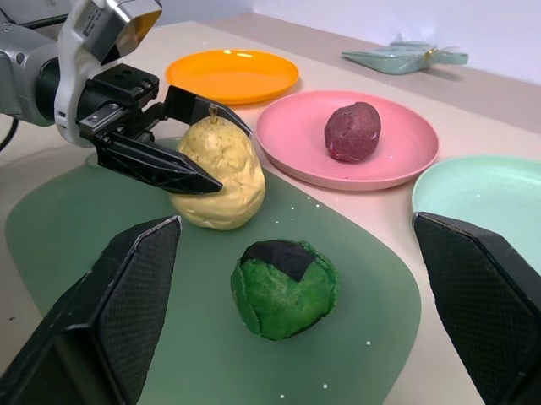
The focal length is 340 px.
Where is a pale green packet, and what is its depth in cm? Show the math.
Location: (405, 56)
Edges: (343, 57), (467, 57)
Size in pixels = 467 - 343 = 124 px
True size ≈ 19.9 cm
Depth = focal length · true size / size in pixels = 340 · 19.9 / 124 = 54.6 cm
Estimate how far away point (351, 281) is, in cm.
23.0
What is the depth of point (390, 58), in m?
0.563
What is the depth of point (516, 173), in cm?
31.3
